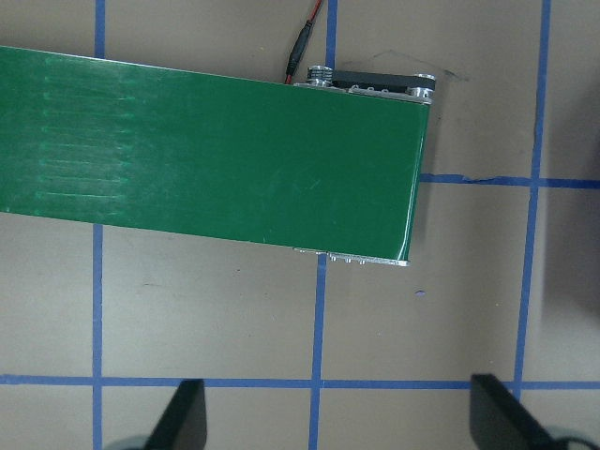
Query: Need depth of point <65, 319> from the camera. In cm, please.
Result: around 47.8 centimeters
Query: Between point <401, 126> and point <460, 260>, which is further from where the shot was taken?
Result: point <460, 260>
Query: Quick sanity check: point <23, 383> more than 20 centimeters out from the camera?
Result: yes
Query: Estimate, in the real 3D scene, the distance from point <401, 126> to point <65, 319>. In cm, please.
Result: around 41.4 centimeters
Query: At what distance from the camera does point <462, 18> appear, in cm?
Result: around 47.7 centimeters
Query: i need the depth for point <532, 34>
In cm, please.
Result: around 48.3 centimeters
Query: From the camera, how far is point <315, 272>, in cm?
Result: around 49.0 centimeters
